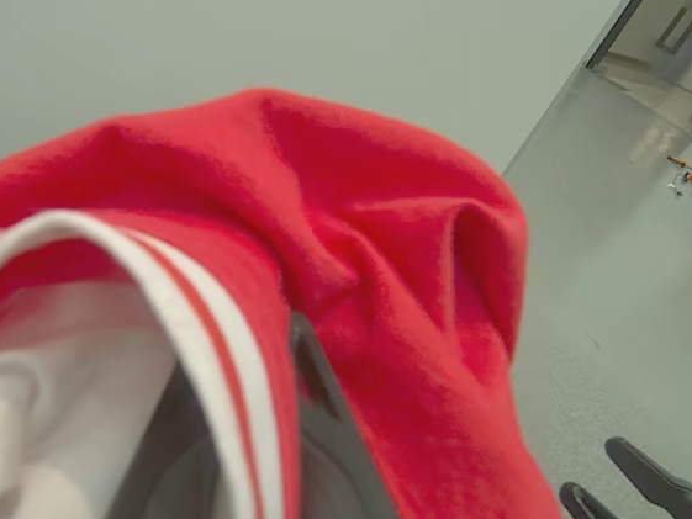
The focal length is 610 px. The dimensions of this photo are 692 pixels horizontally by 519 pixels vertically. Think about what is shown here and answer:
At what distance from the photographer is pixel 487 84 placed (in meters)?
1.04

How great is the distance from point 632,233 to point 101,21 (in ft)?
6.81

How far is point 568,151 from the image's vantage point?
2.81 metres

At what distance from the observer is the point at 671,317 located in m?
1.86

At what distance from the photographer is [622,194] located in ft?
8.61

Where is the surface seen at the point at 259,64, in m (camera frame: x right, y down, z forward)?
(-0.106, -0.239, 0.747)

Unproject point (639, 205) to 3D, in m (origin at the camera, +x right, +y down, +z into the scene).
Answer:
(1.117, -0.204, 2.575)

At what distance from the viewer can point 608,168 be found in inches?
111.88

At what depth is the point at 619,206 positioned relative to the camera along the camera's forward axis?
8.098ft

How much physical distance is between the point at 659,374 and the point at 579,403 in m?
1.16

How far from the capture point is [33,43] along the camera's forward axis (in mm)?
568

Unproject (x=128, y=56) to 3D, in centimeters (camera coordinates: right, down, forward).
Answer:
(-23.4, -22.3, 63.7)

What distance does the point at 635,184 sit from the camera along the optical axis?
2.81m

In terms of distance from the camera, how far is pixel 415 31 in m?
0.87

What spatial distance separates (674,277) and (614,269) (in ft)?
0.87
